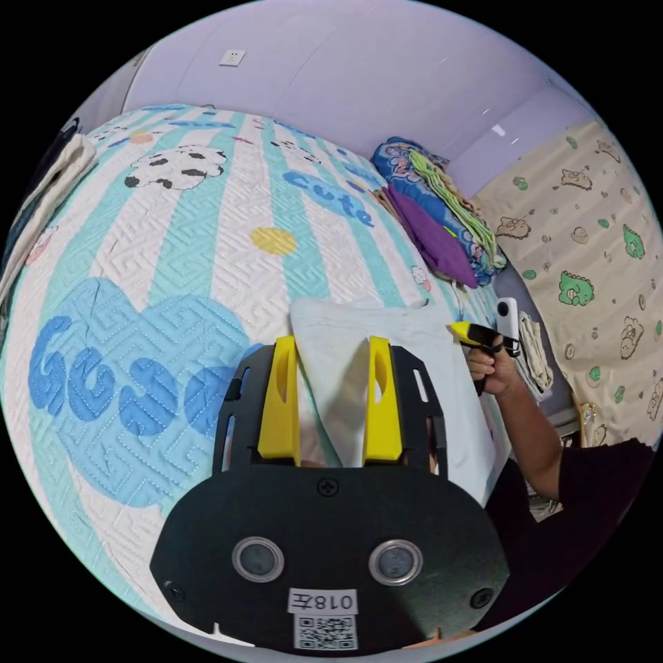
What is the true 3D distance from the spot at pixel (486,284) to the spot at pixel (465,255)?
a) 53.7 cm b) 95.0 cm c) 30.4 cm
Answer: a
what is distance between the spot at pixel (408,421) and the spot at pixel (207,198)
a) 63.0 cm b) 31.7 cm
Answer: b
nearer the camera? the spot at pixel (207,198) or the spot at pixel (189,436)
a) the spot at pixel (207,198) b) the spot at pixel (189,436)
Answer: b
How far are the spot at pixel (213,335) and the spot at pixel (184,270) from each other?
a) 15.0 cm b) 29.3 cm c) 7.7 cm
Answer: c
